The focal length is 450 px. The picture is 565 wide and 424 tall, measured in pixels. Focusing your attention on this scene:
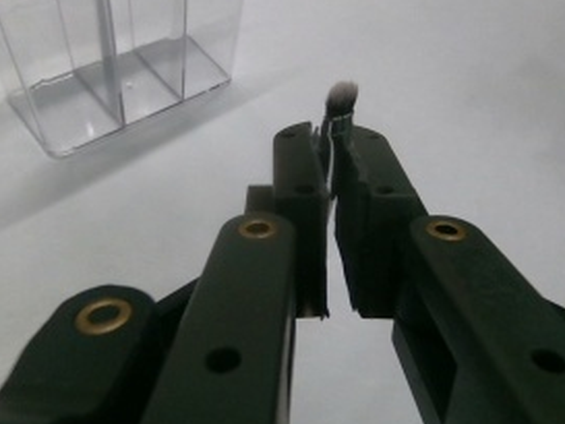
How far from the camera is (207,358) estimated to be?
5.5 centimetres

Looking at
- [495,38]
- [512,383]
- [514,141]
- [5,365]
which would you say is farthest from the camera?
[495,38]

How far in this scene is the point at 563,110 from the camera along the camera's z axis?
374mm

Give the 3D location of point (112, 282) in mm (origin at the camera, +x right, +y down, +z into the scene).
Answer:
(-82, 34, 221)

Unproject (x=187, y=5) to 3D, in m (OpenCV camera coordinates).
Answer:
(-0.048, -0.106, 0.229)

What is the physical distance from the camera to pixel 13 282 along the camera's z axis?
0.213 metres

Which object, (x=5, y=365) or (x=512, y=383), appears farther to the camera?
(x=5, y=365)

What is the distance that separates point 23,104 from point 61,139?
0.082 feet

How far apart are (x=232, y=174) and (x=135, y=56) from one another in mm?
83

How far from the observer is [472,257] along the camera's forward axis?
7.2 cm

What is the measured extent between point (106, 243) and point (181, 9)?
0.409 feet

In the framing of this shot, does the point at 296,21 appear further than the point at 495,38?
No

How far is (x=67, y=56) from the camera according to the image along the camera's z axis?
20.6cm

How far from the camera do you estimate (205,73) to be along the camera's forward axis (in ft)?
0.933

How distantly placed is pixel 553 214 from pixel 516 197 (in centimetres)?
2.9

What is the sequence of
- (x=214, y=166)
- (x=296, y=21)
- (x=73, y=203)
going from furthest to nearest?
(x=296, y=21)
(x=214, y=166)
(x=73, y=203)

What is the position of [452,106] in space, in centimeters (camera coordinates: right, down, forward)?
(13.3, -8.3, 34.5)

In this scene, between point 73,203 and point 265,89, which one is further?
point 265,89

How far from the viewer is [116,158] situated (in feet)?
0.854

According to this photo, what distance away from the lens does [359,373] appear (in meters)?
0.222

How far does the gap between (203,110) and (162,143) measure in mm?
38

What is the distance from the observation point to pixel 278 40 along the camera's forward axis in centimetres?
34.6

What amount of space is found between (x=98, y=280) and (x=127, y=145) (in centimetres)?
8.5
